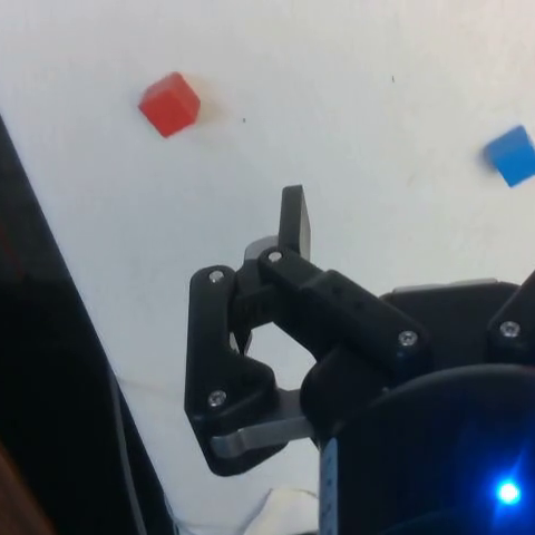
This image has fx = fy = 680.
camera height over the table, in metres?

The camera is at 0.466 m.

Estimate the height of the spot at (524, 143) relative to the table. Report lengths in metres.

Its height is 0.020 m.

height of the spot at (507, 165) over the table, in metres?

Its height is 0.027 m.

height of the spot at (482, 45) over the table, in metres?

It's 0.000 m up.

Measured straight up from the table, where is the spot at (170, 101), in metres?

It's 0.029 m up.

